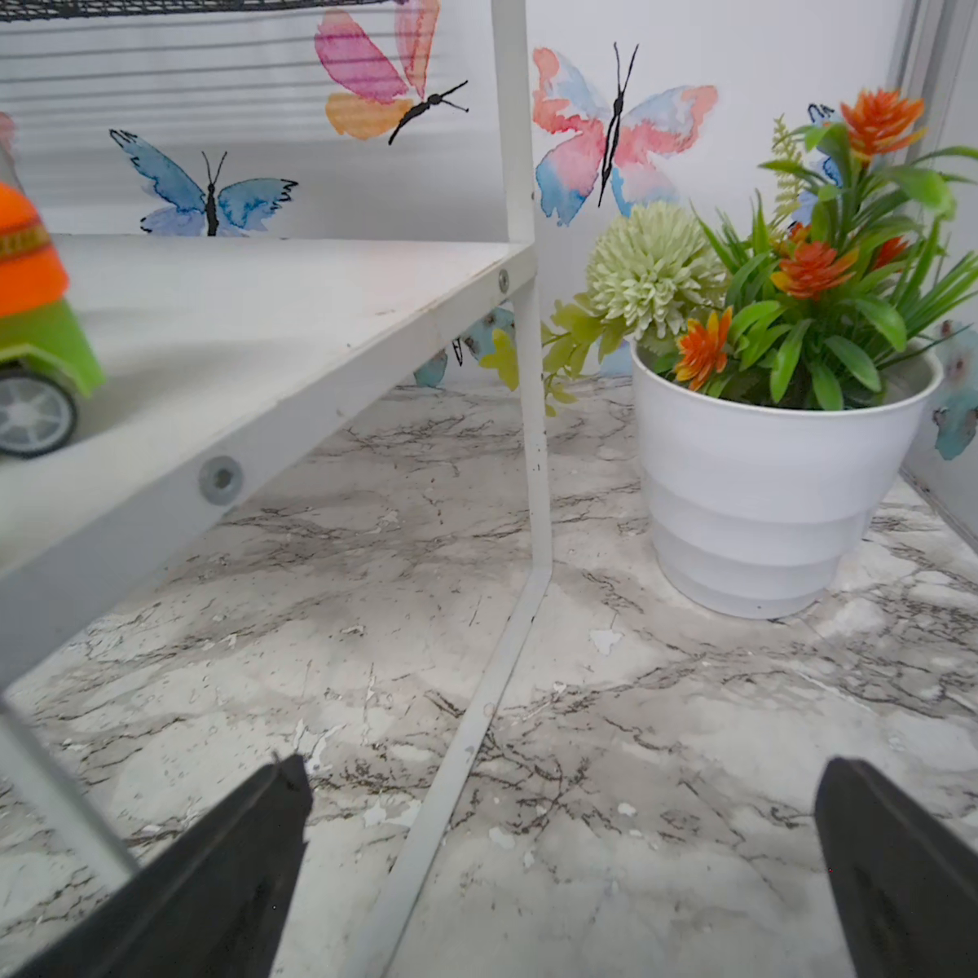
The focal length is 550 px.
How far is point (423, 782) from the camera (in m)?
0.214
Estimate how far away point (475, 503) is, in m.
0.367
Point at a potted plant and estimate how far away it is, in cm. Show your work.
Position in the image: (786, 372)
Edges: (614, 223), (918, 423)
Size in pixels = √((918 - 614)² + (423 - 223)²) = 364 px
Physical size ≈ 14.7 cm
Depth = focal length · physical size / size in pixels = 550 · 14.7 / 364 = 22.2 cm
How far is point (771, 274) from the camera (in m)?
0.213
